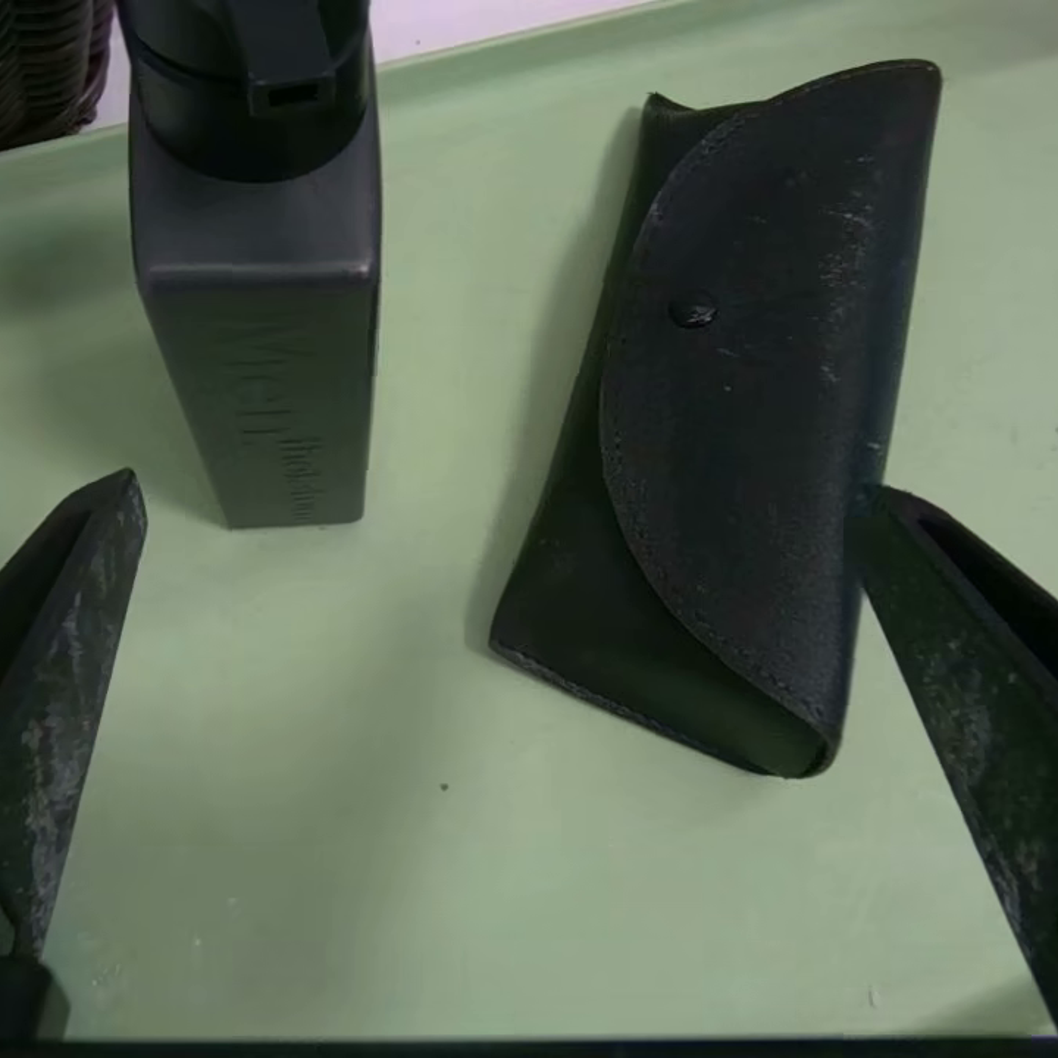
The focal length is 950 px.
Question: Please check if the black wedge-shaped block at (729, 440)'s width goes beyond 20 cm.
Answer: No.

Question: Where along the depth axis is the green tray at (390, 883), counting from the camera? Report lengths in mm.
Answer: 197 mm.

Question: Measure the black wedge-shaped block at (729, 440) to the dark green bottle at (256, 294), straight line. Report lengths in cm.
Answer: 10.9 cm.

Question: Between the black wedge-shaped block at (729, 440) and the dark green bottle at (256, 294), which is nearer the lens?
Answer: The dark green bottle.

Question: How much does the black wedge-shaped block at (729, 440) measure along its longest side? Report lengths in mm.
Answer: 152 mm.

